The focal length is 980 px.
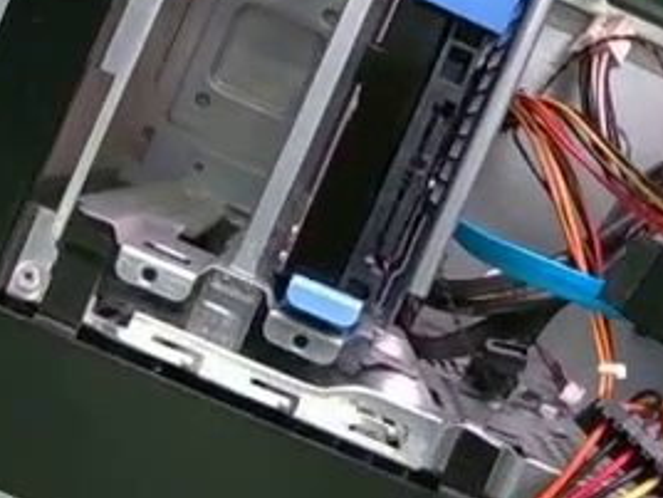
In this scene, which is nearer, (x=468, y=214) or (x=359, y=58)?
(x=359, y=58)

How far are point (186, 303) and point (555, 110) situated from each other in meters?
0.147

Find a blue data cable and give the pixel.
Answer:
(592, 281)

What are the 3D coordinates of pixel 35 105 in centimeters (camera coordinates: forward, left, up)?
(19.7, 5.9, 2.9)

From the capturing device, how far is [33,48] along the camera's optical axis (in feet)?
0.641

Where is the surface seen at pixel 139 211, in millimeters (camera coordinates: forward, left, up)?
(244, 47, 9)

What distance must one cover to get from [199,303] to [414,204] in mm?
52

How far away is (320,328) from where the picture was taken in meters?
0.217

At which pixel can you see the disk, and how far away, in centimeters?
(419, 137), 21.6 centimeters

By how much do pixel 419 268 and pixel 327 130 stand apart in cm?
3.8

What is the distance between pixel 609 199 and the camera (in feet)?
0.999

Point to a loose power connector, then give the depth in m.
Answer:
(629, 462), 0.208 m

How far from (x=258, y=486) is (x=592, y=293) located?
10.3 centimetres

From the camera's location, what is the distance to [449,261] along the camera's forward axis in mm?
369

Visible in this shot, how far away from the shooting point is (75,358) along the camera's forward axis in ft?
0.663

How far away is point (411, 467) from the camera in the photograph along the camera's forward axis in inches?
8.23

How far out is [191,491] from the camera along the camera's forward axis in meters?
0.205

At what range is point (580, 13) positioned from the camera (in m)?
0.356

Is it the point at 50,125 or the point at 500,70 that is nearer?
the point at 50,125

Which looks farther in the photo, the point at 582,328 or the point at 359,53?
the point at 582,328
